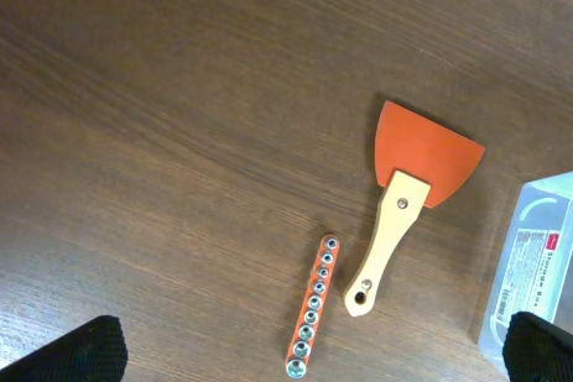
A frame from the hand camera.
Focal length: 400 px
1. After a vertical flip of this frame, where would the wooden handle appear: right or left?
right
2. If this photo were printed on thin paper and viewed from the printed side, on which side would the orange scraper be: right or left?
right
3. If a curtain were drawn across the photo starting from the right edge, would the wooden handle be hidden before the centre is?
yes
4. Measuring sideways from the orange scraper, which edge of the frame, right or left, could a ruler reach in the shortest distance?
right
